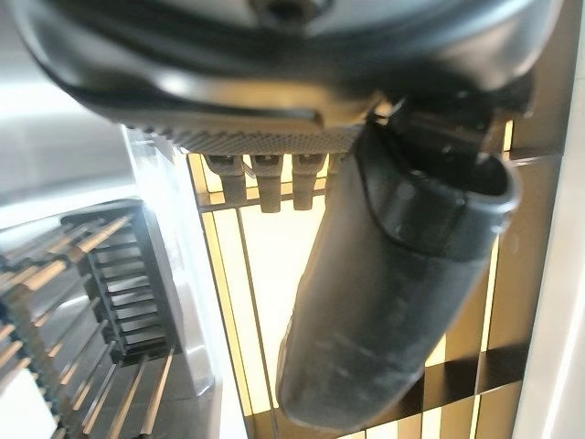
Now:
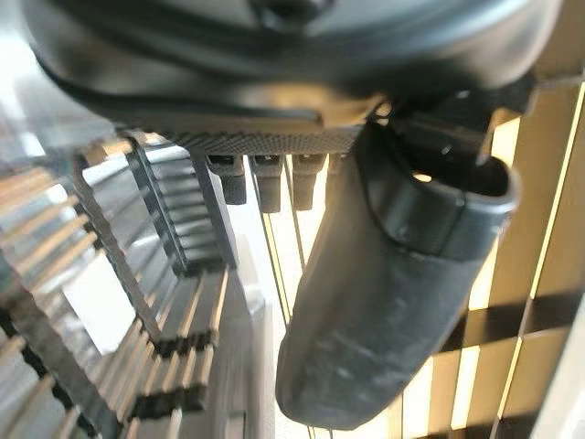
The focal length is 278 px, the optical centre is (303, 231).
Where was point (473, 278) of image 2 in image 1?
on the gripper
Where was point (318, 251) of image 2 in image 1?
on the gripper
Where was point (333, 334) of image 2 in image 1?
on the gripper
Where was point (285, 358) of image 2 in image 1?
on the gripper
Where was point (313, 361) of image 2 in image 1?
on the gripper
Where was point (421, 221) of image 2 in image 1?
on the gripper
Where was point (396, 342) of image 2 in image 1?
on the gripper
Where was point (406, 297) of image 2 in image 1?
on the gripper
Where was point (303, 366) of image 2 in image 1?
on the gripper
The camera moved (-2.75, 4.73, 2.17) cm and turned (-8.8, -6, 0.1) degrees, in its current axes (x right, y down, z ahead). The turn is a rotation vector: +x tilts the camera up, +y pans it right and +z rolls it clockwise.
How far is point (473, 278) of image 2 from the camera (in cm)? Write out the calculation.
In image 1: it moves with the camera, so can't triangulate
Depth ~ 5.2 cm
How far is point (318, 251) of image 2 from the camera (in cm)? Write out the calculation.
In image 1: it moves with the camera, so can't triangulate
Depth ~ 6.3 cm
